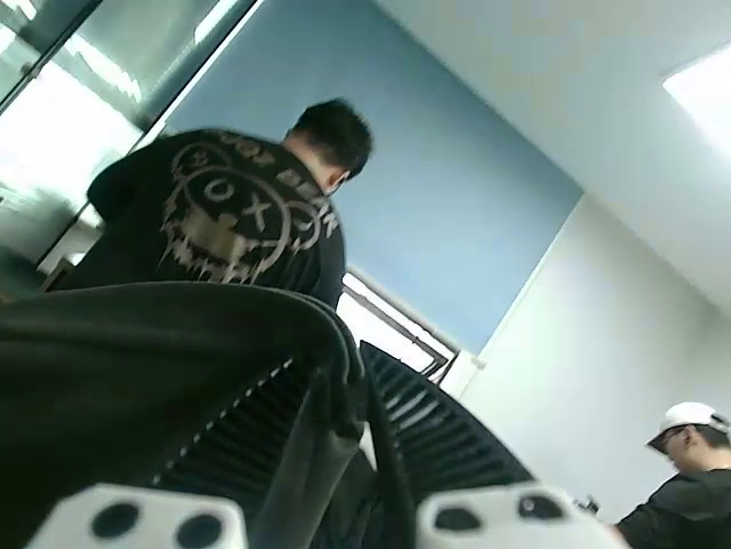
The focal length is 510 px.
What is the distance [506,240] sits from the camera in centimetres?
264.1

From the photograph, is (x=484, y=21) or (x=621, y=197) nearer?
(x=484, y=21)

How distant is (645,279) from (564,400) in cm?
84.0

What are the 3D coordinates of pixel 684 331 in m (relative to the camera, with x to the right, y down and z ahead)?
(1.794, 0.326, 3.011)

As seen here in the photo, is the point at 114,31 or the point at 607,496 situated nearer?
the point at 114,31

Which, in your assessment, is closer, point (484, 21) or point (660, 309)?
point (484, 21)

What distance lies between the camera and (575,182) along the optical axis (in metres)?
2.745

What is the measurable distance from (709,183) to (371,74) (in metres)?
1.574

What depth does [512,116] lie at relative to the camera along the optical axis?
2.552 meters

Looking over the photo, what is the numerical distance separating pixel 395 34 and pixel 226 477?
2.642 meters

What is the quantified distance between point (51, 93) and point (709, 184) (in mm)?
2829

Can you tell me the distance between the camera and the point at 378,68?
7.970 ft

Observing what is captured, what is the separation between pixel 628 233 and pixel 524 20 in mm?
1414

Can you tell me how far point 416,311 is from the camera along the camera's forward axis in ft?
8.217

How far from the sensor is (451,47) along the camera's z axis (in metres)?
2.372

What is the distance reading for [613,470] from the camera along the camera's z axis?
9.397 ft

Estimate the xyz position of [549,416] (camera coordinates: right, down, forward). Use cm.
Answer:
(93.2, 76.1, 277.5)

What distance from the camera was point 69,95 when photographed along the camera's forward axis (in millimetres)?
2180

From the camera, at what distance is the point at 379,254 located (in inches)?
96.08

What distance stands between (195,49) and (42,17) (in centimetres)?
58.9

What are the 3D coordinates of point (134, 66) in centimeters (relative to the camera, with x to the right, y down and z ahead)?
(-104.0, -89.2, 221.9)
